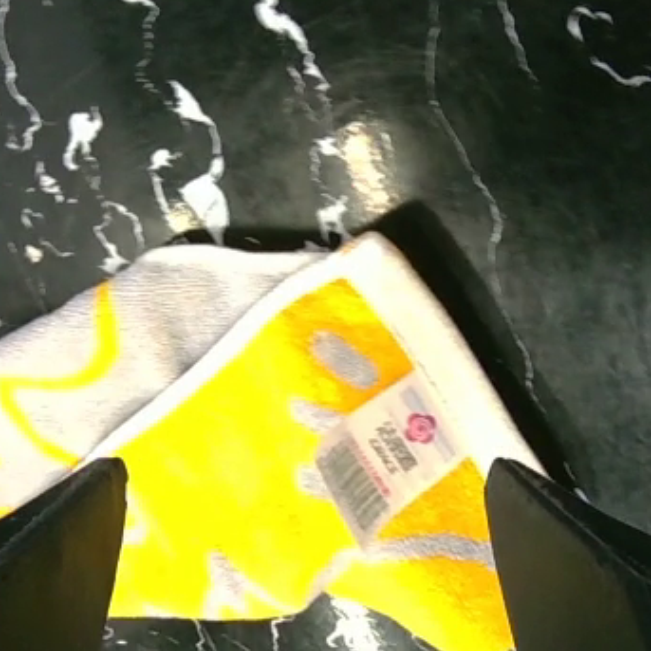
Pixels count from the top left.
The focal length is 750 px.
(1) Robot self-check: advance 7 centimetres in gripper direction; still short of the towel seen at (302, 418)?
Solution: No
